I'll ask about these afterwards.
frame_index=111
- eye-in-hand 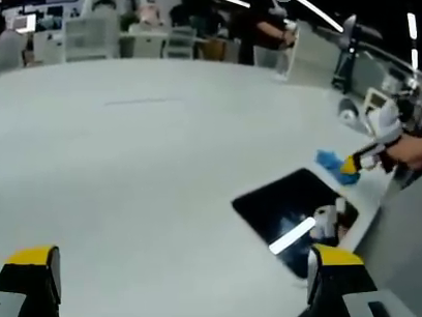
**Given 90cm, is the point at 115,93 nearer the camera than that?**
Yes.

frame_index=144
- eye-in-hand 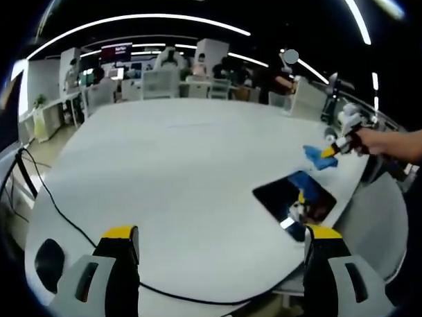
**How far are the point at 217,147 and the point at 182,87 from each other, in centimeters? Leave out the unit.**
300.2

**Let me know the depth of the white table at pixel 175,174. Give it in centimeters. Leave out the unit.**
33.4

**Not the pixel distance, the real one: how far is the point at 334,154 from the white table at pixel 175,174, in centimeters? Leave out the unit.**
44.2

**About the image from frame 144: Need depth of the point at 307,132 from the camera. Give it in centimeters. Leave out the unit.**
85.6

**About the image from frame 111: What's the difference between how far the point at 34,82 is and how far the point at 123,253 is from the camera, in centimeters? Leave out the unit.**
38.8

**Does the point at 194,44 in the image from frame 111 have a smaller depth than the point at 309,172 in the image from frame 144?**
No.

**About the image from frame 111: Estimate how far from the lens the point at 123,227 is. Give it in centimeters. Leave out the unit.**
24.6

